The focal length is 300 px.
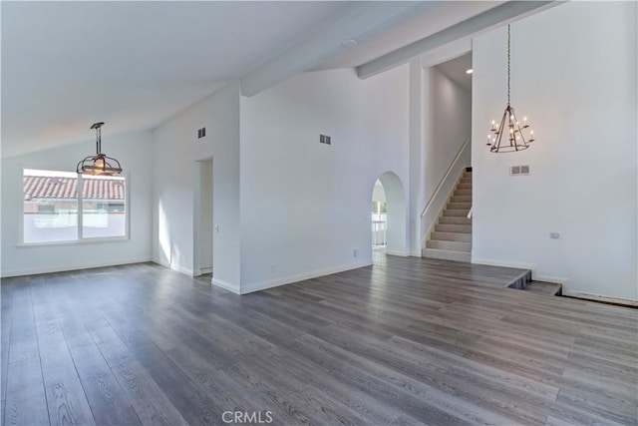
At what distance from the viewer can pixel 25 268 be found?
5906 millimetres

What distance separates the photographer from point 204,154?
5387 mm

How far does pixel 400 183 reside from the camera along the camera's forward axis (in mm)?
7836

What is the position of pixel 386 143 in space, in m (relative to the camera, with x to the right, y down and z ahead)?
(1.64, -1.70, 7.31)

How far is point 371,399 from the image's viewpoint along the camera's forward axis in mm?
2129

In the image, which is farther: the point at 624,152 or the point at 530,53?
the point at 530,53

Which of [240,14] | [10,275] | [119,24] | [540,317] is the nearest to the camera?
[119,24]

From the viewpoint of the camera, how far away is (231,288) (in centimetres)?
479

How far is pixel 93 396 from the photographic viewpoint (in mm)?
2158

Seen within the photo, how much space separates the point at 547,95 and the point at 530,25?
60.0 inches

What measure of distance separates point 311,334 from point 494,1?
4524 mm

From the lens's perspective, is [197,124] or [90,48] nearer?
[90,48]

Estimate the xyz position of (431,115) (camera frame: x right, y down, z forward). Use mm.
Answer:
(3160, -2753, 8461)

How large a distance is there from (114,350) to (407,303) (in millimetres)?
3443

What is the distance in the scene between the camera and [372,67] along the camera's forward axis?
243 inches

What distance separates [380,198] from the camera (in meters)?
12.1

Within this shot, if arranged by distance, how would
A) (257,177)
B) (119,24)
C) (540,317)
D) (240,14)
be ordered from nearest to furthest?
(119,24)
(240,14)
(540,317)
(257,177)

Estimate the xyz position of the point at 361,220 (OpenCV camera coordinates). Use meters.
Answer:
(0.93, 0.18, 6.61)

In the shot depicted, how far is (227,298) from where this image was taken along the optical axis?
442 cm

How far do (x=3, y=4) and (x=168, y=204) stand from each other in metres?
5.43

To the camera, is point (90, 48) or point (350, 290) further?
point (350, 290)

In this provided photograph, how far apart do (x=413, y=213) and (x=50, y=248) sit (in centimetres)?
832

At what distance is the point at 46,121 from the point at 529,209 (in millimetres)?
8272
